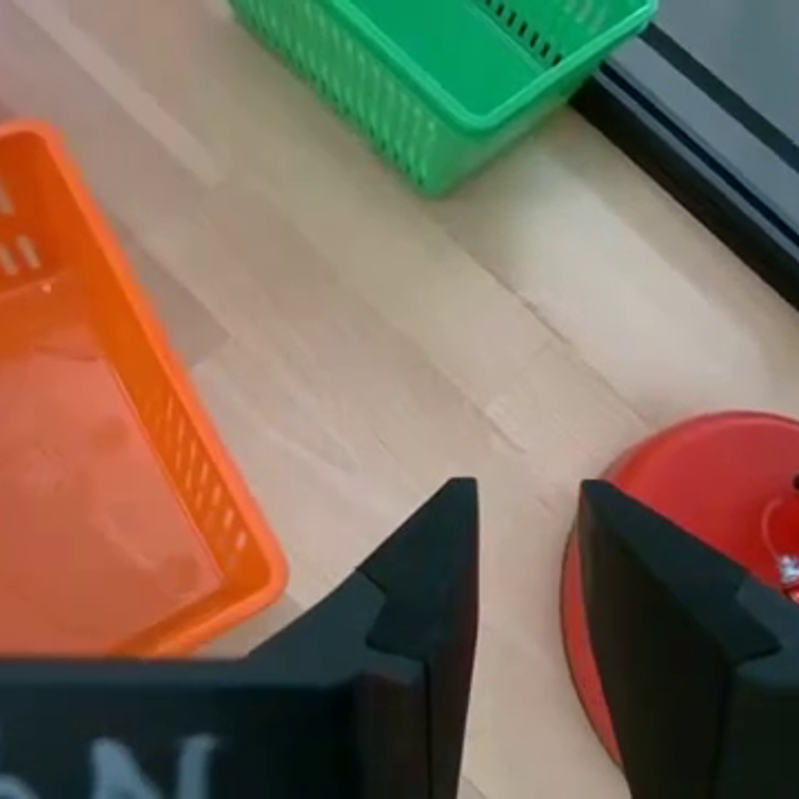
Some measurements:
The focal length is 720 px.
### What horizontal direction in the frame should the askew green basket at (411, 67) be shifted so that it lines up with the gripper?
Right.

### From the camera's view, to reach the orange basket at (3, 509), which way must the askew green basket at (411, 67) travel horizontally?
Left.

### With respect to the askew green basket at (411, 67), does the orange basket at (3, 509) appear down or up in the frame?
Down.

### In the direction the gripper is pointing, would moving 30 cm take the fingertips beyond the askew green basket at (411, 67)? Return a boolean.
True

